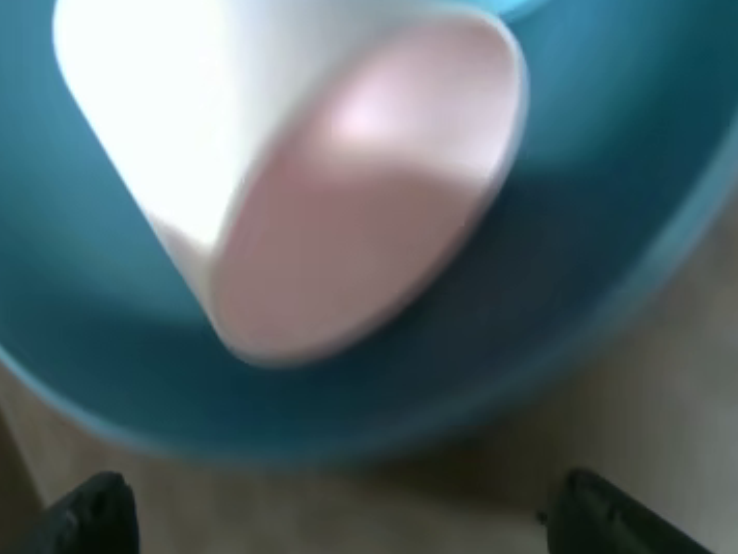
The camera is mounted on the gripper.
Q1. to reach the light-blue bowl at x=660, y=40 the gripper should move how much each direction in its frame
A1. Right: 6.6 centimeters / up: 5.4 centimeters / forward: 7.1 centimeters.

